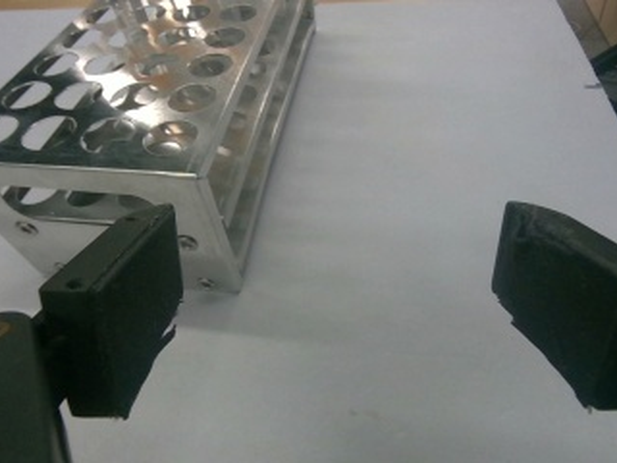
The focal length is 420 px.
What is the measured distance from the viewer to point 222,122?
154mm

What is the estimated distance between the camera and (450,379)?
0.157 metres

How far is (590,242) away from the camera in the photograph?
77mm

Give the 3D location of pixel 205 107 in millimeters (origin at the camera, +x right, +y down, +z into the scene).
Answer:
(-39, -47, 157)

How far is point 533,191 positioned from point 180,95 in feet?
0.577

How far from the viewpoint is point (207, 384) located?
16.2 centimetres

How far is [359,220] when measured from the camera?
0.210 meters

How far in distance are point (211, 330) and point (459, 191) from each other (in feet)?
0.462

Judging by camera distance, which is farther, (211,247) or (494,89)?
(494,89)

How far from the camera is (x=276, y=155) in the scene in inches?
9.66

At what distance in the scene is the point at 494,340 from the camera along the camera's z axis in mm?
165

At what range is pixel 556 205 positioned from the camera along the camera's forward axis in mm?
207

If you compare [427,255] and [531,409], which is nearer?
[531,409]

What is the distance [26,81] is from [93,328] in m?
0.159

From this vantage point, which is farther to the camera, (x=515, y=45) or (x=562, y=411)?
(x=515, y=45)

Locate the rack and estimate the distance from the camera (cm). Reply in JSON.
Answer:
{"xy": [132, 124], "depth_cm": 15.2}

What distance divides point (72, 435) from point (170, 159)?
10.8 centimetres

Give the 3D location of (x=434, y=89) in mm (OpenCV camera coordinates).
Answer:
(83, -93, 276)
